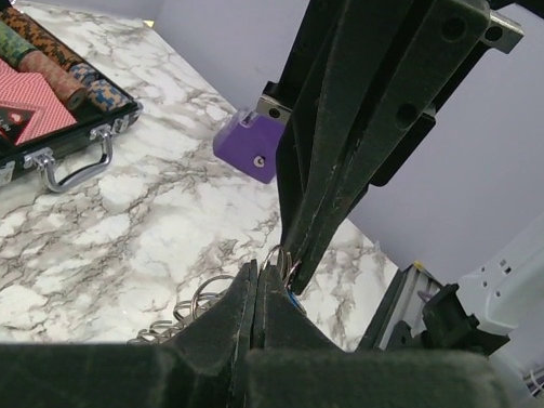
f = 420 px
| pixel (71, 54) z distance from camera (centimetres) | 54.2 |
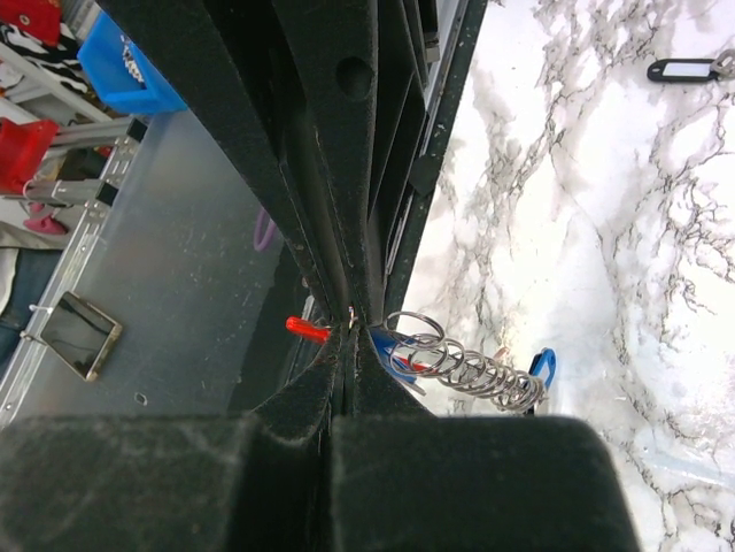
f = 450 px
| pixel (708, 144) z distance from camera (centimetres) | 31.7 |
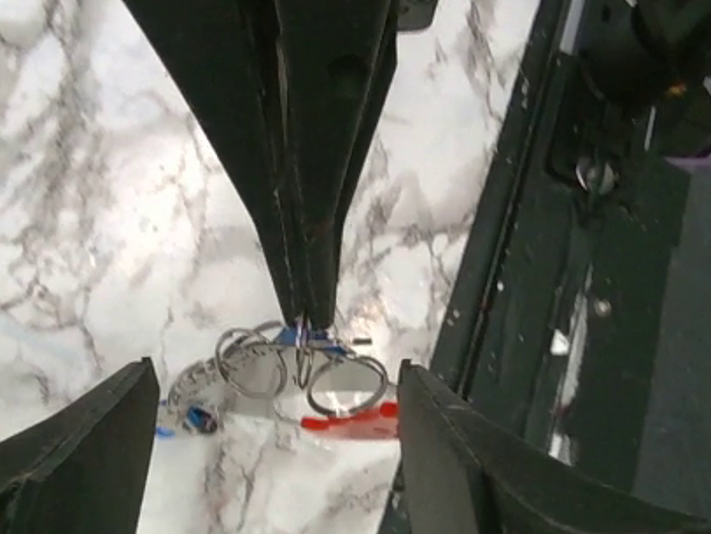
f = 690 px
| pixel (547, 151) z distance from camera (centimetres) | 51.2 |
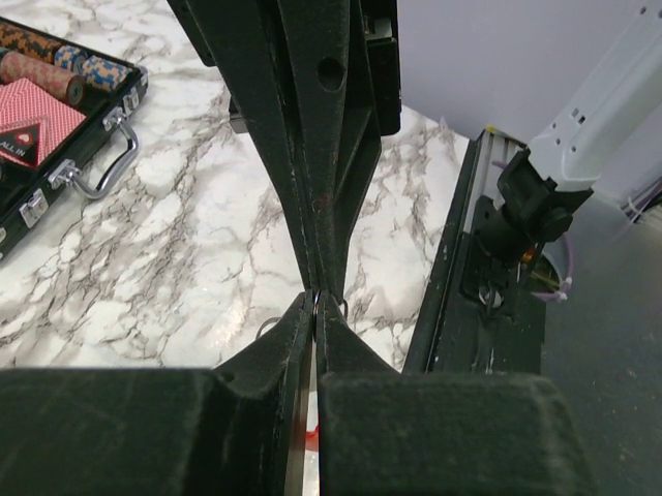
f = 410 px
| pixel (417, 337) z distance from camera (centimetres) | 42.9 |
